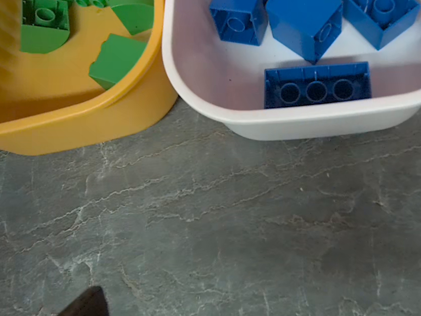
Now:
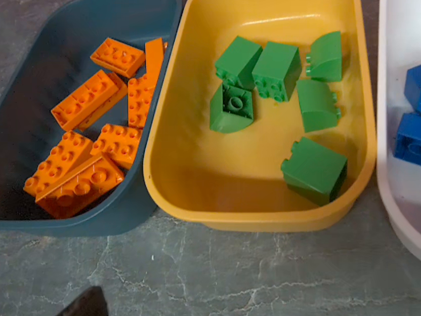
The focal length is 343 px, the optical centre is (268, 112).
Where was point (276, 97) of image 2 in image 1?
[96, 3]
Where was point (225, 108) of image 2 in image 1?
[28, 21]
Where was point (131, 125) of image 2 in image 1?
out of view
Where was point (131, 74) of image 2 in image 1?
out of view
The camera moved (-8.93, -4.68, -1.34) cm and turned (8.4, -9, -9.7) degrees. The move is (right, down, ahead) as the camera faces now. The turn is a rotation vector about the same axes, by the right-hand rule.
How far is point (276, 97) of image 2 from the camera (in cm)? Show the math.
In image 1: (96, 3)
Lens distortion: small, but non-square pixels can throw off triangulation
Depth by eye ≈ 32.2 cm
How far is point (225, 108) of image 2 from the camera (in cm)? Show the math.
In image 1: (28, 21)
Lens distortion: small, but non-square pixels can throw off triangulation
Depth by eye ≈ 31.4 cm
